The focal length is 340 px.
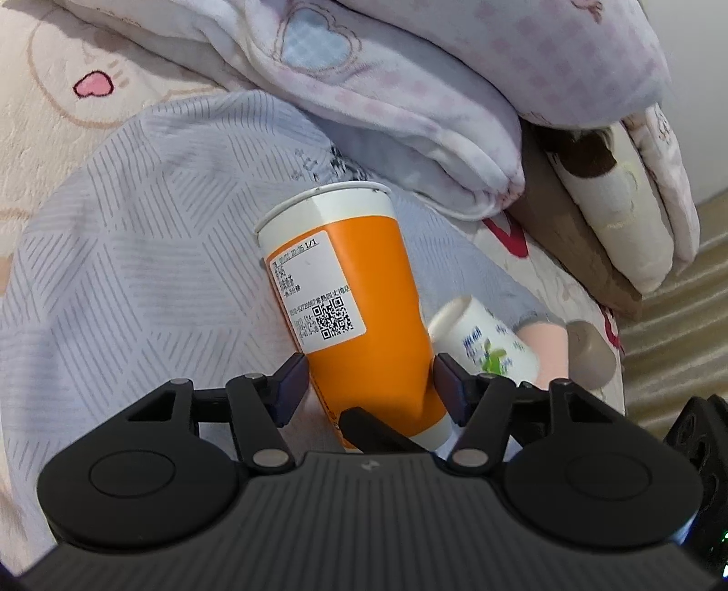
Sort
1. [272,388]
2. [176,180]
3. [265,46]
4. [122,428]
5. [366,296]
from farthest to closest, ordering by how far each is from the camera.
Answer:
[265,46] → [176,180] → [366,296] → [272,388] → [122,428]

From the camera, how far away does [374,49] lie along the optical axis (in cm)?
23.2

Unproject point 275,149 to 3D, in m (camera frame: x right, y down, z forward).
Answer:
(-0.072, -0.101, 0.244)

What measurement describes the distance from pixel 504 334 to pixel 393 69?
23.0cm

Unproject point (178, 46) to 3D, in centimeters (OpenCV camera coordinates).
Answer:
(-16.1, -19.8, 20.3)

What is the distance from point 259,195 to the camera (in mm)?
221

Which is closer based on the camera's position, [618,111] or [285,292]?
[285,292]

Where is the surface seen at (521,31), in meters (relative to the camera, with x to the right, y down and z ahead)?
(0.116, -0.188, 0.186)

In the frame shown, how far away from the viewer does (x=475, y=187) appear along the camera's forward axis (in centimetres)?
33.5

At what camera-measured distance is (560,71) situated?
0.690 ft

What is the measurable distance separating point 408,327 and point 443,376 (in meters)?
0.027

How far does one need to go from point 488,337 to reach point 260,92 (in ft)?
0.844

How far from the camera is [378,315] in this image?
14.0cm

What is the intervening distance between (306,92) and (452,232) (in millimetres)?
200

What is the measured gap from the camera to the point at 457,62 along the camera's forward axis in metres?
0.251

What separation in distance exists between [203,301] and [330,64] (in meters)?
0.204

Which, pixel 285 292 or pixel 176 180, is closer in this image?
pixel 285 292

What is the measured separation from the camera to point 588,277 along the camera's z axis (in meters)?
0.600

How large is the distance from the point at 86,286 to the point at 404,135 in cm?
26.8

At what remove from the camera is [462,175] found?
317mm

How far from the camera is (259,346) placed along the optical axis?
7.20 inches

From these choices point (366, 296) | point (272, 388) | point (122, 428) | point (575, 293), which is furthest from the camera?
point (575, 293)

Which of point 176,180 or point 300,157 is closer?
point 176,180
